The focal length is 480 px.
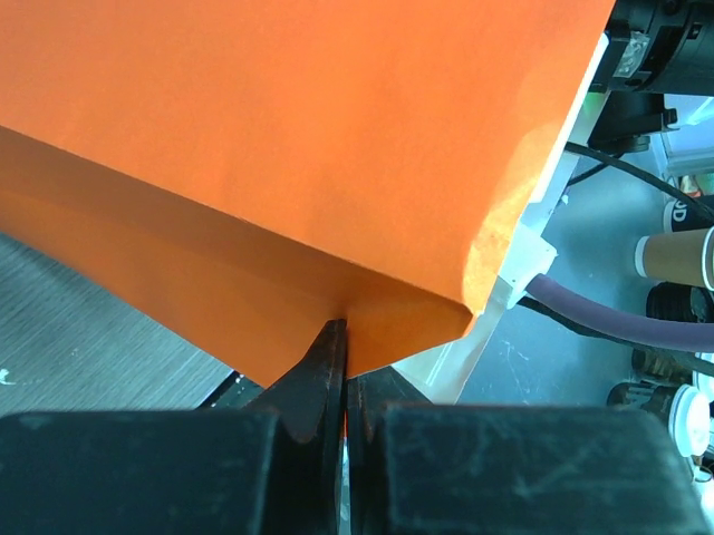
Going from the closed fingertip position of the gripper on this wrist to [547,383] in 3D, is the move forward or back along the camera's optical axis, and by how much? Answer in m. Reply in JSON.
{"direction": "forward", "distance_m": 0.438}

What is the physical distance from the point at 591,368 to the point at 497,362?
8.41 inches

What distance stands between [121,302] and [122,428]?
0.966ft

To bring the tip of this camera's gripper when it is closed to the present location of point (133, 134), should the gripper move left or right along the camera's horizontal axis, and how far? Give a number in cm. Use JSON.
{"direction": "left", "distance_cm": 5.8}

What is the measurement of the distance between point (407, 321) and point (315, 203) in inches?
1.33

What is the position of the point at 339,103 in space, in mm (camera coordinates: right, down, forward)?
(-4, -39, 113)

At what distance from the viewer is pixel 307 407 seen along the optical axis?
7.9 centimetres

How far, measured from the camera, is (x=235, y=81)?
0.12 meters

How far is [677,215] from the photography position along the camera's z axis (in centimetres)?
74.8

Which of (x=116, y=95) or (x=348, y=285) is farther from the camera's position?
(x=116, y=95)

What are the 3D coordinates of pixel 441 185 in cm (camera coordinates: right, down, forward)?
(1.8, -1.7, 10.2)

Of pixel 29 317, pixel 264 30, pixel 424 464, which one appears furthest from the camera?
pixel 29 317

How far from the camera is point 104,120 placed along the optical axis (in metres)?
0.14

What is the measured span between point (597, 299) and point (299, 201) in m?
0.65

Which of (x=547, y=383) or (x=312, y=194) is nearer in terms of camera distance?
(x=312, y=194)

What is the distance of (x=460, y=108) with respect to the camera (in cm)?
10.7

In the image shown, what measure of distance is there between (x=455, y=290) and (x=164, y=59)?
0.333ft

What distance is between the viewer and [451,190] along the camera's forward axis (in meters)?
0.10

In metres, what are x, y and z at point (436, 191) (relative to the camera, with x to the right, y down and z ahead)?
(0.017, -0.016, 0.102)

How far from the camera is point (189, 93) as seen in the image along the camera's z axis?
0.416 feet

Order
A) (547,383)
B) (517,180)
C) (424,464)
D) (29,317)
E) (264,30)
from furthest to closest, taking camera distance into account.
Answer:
1. (547,383)
2. (29,317)
3. (264,30)
4. (517,180)
5. (424,464)

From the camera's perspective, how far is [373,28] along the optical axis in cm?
11.6

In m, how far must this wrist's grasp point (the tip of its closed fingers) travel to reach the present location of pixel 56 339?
0.21

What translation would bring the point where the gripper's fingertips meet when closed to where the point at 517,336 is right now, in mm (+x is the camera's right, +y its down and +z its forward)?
(185, 59, 397)

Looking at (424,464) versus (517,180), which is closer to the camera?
(424,464)

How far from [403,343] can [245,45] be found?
0.09 m

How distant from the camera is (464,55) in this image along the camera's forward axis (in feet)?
0.36
